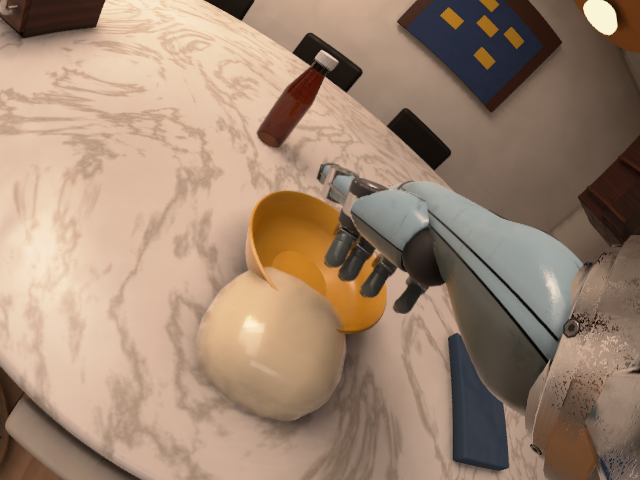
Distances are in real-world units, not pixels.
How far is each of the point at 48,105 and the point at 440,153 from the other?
1.72 metres

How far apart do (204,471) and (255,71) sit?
830 mm

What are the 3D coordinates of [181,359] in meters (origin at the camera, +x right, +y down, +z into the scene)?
(-0.105, 0.091, 0.190)

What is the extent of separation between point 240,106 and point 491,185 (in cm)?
198.8

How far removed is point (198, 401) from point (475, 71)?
2024mm

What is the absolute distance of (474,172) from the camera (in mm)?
1857

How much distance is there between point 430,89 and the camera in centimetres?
162.2

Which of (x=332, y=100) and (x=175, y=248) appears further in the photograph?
(x=332, y=100)

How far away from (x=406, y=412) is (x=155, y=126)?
480 mm

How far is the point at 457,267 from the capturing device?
2.97 inches

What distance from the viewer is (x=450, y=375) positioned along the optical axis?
1.274ft

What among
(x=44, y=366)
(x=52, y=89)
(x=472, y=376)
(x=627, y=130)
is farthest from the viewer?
(x=627, y=130)

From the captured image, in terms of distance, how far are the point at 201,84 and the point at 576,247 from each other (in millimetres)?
2487

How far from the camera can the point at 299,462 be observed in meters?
0.19

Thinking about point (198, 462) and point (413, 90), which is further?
point (413, 90)

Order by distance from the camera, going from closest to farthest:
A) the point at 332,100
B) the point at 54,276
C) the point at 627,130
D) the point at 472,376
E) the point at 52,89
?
1. the point at 54,276
2. the point at 52,89
3. the point at 472,376
4. the point at 332,100
5. the point at 627,130

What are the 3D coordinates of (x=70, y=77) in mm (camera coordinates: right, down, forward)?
(-362, -236, 260)

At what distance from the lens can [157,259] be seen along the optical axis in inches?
8.95

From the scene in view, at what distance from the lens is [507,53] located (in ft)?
4.23

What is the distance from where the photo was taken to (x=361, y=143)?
2.677 ft

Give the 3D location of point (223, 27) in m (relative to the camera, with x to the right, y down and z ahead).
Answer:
(-0.362, -0.798, 0.840)

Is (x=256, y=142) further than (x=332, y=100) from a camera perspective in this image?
No

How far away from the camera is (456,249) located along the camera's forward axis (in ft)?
0.26
